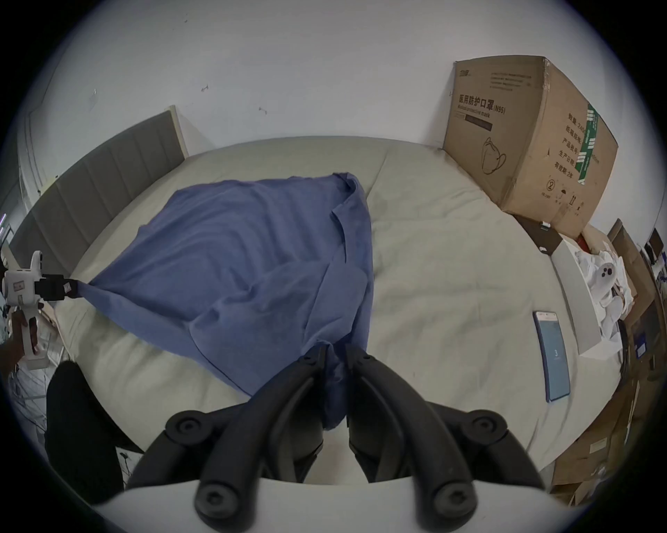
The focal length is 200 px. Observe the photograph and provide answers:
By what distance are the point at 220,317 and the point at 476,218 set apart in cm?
52.9

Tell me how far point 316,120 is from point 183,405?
3.719ft

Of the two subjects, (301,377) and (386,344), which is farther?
(386,344)

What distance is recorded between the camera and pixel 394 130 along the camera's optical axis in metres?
0.809

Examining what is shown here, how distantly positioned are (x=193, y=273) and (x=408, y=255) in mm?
313

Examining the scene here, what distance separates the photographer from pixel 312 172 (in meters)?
0.533

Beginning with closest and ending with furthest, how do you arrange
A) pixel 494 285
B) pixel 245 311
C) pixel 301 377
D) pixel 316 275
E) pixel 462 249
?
1. pixel 301 377
2. pixel 245 311
3. pixel 316 275
4. pixel 494 285
5. pixel 462 249

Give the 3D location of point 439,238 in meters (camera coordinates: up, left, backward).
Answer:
(0.052, -0.194, -0.325)

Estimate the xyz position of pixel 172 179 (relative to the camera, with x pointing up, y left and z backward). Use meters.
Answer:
(0.433, 0.793, -0.699)

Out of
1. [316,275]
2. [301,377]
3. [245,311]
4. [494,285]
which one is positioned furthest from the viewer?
[494,285]

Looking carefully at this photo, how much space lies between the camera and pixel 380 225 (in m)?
0.346

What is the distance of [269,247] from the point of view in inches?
9.74

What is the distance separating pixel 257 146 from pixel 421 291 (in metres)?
1.070

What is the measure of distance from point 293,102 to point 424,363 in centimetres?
113.5

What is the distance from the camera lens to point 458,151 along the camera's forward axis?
690 mm

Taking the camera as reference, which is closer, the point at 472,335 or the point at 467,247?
the point at 472,335

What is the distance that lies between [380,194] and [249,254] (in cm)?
32.7

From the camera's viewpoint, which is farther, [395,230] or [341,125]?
[341,125]

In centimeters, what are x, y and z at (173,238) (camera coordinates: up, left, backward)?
(4.9, 27.6, -26.5)

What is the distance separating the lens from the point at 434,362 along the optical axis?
18.4cm

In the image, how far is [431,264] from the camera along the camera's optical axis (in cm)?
28.2

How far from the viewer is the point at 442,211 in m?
0.389

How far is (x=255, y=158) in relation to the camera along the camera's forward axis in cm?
69.8
